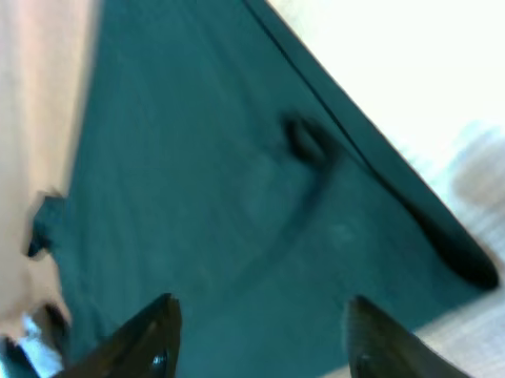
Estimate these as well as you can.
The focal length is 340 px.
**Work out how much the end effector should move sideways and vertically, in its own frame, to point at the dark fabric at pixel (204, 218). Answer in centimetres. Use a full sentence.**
In the end effector's frame, pointing the fingers straight at the dark fabric at pixel (204, 218) calls for a shift of 4.2 cm to the left and 5.3 cm down.

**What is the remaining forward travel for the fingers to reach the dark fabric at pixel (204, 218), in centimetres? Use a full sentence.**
The forward distance from the fingertips along the gripper's axis to the dark fabric at pixel (204, 218) is 14.6 cm.

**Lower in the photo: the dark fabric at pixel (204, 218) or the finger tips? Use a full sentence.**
The finger tips are lower in the photo.

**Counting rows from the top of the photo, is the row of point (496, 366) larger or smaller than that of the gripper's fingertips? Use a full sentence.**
The row number is larger for point (496, 366).

